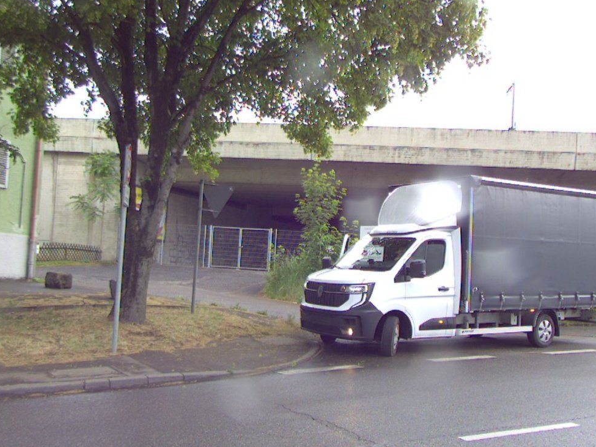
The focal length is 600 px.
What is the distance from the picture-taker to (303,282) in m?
11.4

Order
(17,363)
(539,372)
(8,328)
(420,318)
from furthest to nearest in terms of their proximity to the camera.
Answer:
1. (420,318)
2. (8,328)
3. (539,372)
4. (17,363)

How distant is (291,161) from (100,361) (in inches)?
993

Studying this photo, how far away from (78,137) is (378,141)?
15.7 m

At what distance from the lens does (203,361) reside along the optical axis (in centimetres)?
868

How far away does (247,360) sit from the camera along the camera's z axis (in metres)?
9.07

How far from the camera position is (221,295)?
18879 millimetres

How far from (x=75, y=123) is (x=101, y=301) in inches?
866

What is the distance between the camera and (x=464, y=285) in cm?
1151

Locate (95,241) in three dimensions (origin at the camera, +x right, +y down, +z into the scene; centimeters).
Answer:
(-1082, 94, 3143)

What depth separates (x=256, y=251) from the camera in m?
46.7

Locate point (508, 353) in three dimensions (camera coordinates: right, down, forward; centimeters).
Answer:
(373, 222, 1089)

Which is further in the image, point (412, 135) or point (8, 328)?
point (412, 135)

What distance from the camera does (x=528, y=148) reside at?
30038 millimetres

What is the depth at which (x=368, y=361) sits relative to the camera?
9.63 meters

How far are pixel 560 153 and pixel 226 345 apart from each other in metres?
24.6

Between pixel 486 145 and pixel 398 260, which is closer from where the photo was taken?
pixel 398 260

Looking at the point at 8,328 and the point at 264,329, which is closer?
the point at 8,328

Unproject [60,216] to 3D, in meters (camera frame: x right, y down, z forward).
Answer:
(-12.86, -0.37, 31.73)

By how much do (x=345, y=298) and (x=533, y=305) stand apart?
15.6ft

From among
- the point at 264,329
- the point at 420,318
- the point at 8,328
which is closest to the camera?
the point at 8,328

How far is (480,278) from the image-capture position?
464 inches

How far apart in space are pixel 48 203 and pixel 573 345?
2744 cm
